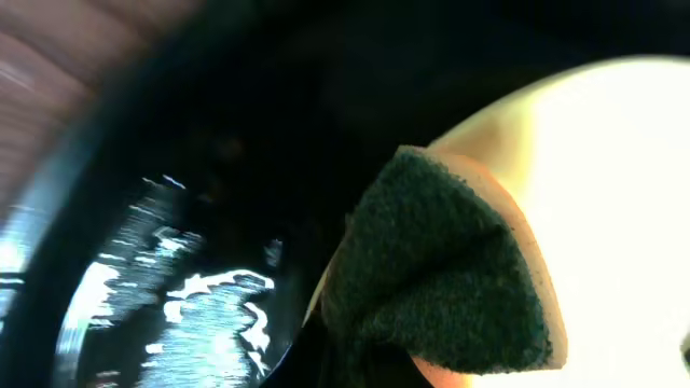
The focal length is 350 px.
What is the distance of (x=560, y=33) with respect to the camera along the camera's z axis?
10.5 cm

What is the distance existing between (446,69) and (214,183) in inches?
2.93

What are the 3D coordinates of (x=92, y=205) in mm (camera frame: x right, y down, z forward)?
(-69, 3, 94)

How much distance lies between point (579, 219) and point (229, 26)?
13.1 cm

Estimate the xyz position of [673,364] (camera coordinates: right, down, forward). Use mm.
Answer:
(149, 78, 159)

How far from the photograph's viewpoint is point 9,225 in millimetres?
93

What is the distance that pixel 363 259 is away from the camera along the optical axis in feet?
0.25

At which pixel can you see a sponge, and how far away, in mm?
(442,268), 75 mm

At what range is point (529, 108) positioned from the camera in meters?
0.11

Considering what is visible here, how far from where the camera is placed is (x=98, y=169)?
0.302 ft

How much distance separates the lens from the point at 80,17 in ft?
0.27

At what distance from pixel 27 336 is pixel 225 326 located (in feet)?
0.18

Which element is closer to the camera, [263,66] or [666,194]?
[263,66]

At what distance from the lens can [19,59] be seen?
0.08 m

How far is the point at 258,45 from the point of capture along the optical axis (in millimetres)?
91

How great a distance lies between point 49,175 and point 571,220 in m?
0.16

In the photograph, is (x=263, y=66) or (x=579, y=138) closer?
(x=263, y=66)

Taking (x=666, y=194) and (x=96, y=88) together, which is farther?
(x=666, y=194)
